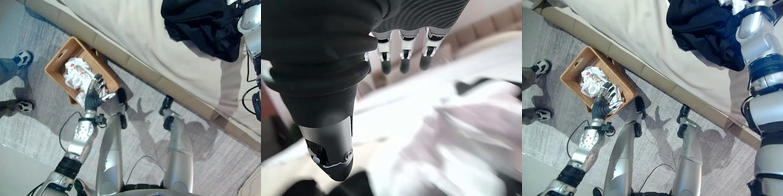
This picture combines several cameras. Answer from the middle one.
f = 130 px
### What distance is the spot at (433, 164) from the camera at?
Roughly 138 mm from the viewpoint.

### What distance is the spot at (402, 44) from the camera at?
Roughly 143 mm from the viewpoint.

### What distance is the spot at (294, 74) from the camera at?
Roughly 48 mm from the viewpoint.

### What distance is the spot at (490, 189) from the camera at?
Roughly 104 mm from the viewpoint.

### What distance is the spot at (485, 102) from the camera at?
Roughly 181 mm from the viewpoint.

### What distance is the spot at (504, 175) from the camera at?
Roughly 111 mm from the viewpoint.

